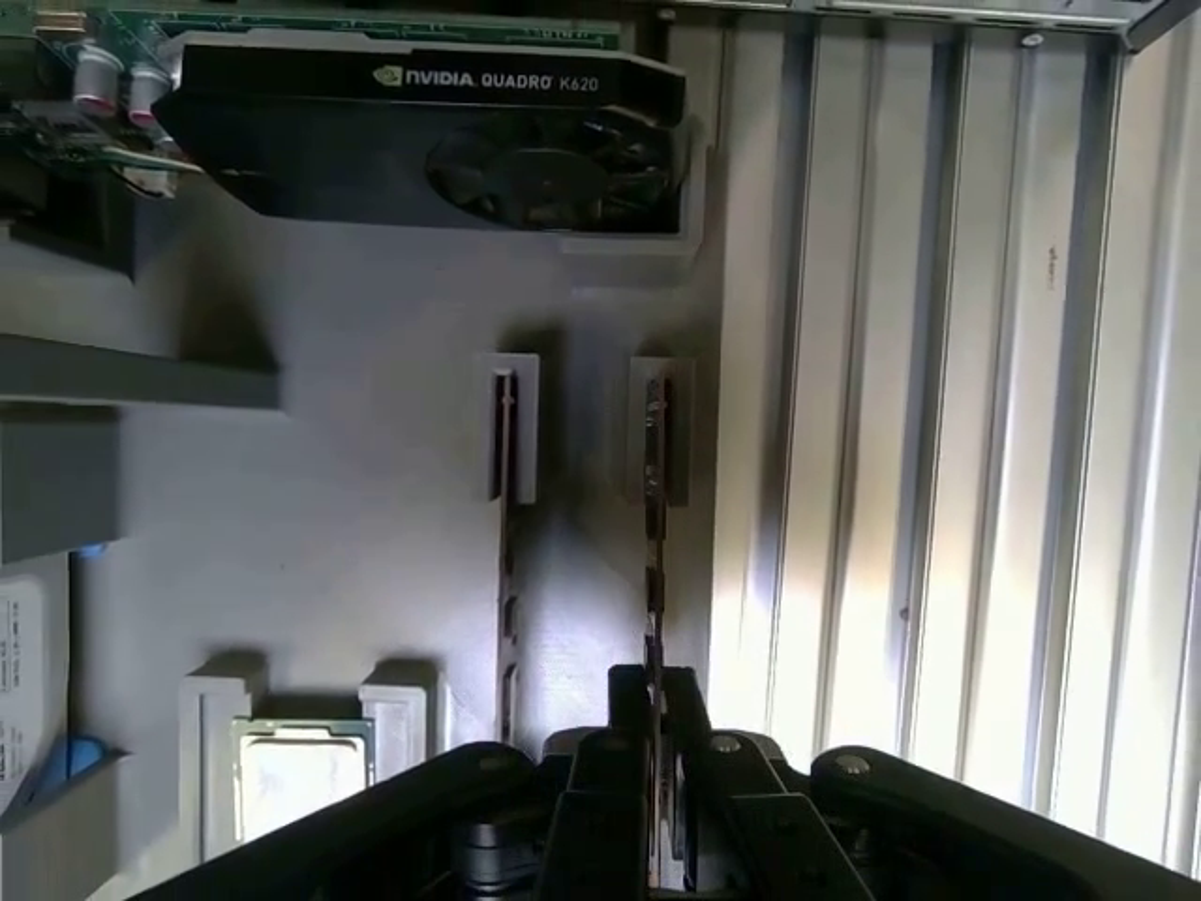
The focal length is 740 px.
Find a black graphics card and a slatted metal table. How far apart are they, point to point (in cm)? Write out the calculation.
Black graphics card: at (432, 139), depth ≈ 13.1 cm
Slatted metal table: at (939, 470), depth ≈ 19.9 cm
Offset in the image plane ≈ 13.5 cm
Depth offset = 19.9 - 13.1 = 6.8 cm
Distance = √(offset in the image plane² + depth offset²) = √(13.5² + 6.8²) = 15.1 cm
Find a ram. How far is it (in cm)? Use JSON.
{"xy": [653, 507], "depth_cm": 19.2}
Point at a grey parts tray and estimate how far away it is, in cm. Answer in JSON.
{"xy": [338, 524], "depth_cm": 19.7}
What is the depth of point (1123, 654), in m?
0.202
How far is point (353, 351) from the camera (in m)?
0.194
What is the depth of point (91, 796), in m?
0.192
